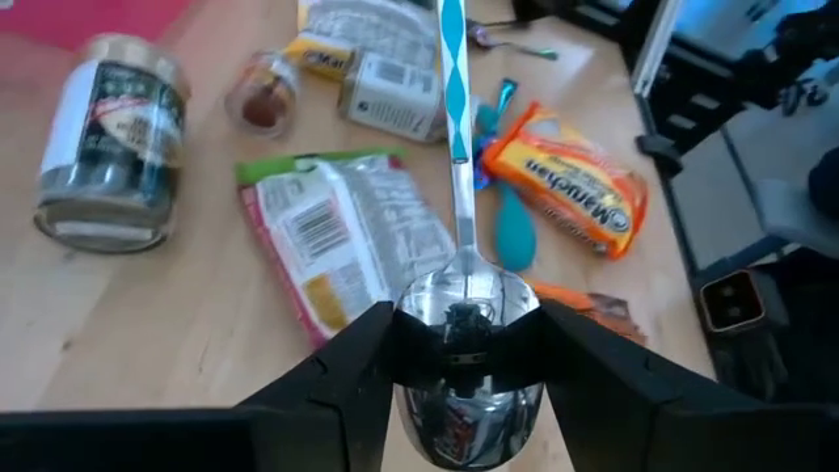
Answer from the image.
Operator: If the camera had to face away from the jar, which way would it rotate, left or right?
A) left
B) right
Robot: B) right
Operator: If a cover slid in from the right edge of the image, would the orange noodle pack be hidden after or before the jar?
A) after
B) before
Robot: B) before
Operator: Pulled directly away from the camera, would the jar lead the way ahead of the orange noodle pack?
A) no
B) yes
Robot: A) no
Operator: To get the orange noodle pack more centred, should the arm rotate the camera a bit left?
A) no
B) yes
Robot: A) no
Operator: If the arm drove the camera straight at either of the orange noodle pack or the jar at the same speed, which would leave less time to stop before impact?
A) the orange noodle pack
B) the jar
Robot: B) the jar
